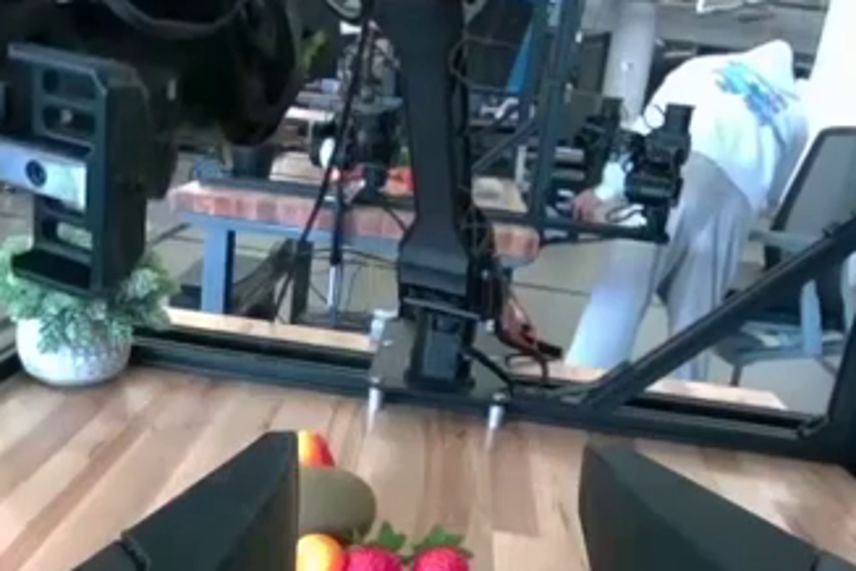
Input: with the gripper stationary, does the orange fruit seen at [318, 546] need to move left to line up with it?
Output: Nope
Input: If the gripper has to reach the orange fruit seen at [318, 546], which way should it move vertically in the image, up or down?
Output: down
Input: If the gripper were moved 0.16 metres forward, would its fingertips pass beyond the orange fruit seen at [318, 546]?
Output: Nope
